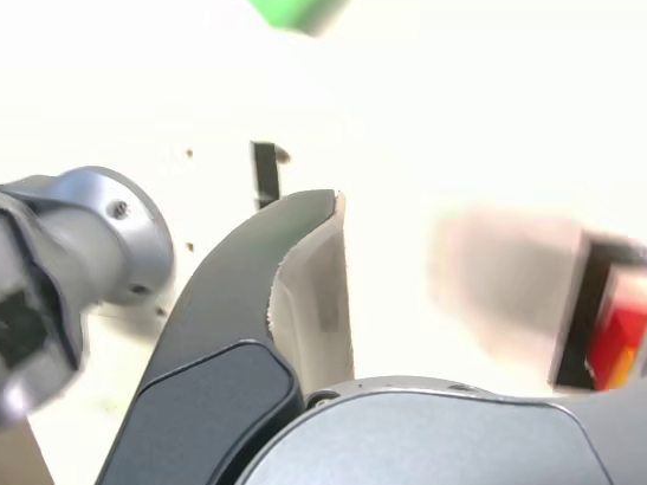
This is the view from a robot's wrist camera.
So how far away from us is the surface at (123,166) in this picture?
roughly 31.0cm

what depth is the surface at (474,183) at
roughly 24.6cm

From this vantage point, how far off is the surface at (167,140)?
roughly 29.2cm

How far does the camera sit from the surface at (306,18)?
roughly 23.4cm

